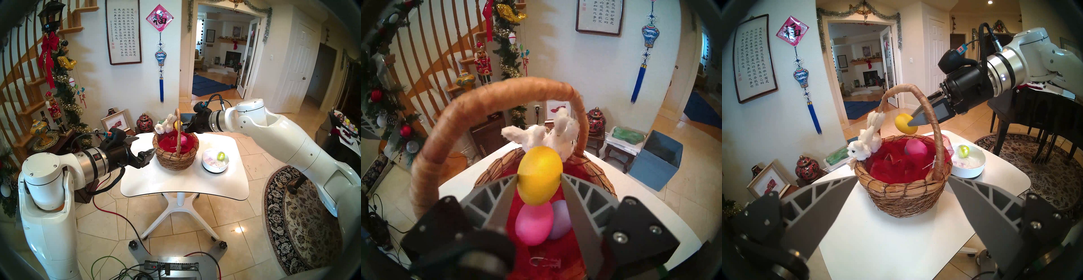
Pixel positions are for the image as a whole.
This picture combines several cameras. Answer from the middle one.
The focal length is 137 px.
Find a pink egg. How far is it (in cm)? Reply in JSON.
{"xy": [534, 222], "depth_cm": 13.4}
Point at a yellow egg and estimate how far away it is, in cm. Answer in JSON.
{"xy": [539, 175], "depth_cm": 11.7}
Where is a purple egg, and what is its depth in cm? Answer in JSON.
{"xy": [560, 219], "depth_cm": 15.5}
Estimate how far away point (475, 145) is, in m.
1.092
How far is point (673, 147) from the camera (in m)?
1.091
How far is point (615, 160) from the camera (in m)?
1.260
